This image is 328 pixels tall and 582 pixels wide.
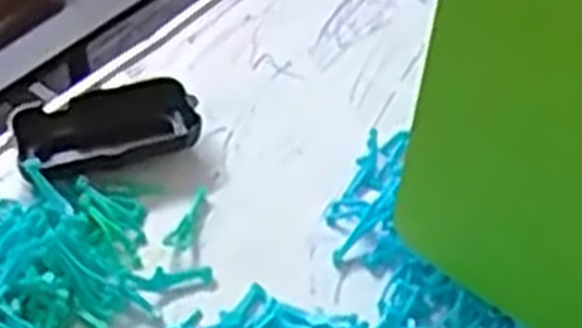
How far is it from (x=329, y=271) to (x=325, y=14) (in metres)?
0.223

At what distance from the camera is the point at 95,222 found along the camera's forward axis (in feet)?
2.008

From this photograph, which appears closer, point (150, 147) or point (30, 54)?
point (150, 147)

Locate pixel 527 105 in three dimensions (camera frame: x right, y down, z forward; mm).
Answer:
(128, -32, 611)

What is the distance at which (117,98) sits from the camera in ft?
2.232

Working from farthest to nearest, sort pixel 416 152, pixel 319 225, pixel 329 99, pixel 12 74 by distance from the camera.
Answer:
pixel 12 74 > pixel 329 99 > pixel 319 225 > pixel 416 152

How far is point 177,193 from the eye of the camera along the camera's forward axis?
2.114 ft

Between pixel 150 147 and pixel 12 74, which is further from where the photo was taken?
pixel 12 74

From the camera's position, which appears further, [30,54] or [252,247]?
[30,54]

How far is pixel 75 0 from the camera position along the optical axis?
0.928 meters

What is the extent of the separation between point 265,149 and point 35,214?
0.151m

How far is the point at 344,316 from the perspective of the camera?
58.6cm

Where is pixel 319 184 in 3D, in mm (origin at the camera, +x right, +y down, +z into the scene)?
(17, 12, 658)

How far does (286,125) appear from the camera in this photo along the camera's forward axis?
694mm

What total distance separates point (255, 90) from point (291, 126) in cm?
3.8

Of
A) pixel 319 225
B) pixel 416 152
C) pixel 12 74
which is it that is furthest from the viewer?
pixel 12 74

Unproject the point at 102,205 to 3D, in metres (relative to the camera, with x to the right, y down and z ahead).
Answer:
(-0.107, 0.024, 0.623)

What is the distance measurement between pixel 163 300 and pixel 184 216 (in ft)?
0.189

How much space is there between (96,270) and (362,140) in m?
0.187

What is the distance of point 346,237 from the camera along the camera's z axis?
2.075ft

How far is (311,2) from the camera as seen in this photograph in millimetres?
772

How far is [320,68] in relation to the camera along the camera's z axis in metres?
0.730
